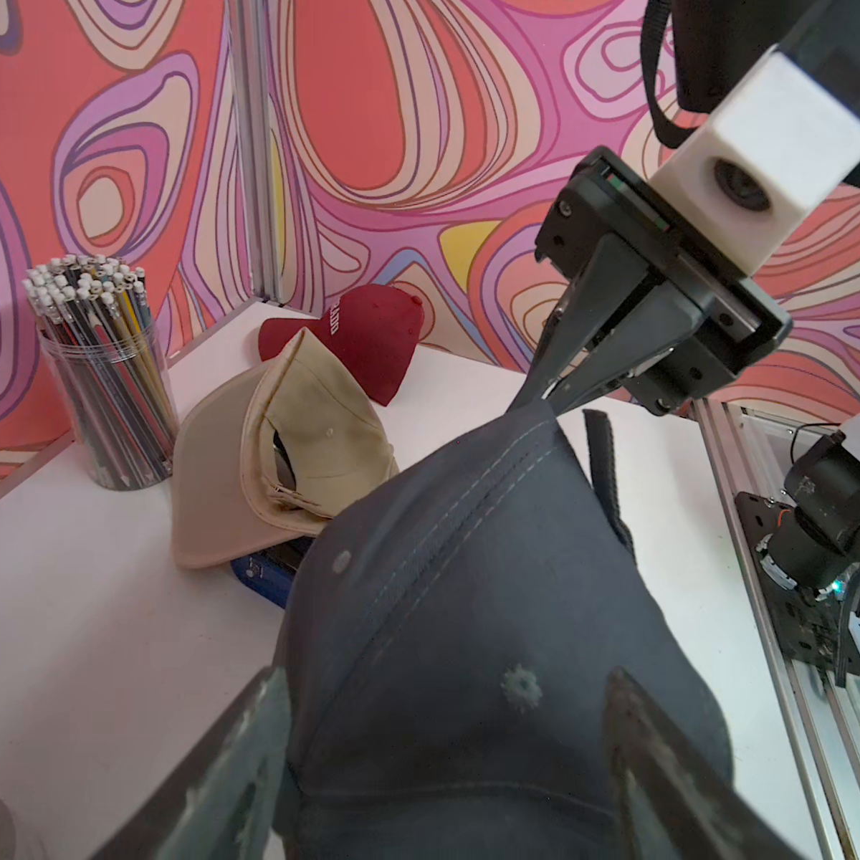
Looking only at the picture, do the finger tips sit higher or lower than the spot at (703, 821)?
higher

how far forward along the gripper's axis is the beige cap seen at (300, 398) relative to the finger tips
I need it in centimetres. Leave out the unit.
37.8

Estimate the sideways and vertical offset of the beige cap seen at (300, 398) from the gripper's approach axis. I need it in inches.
5.4 left / 4.3 down

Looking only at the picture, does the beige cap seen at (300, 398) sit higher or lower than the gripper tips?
higher

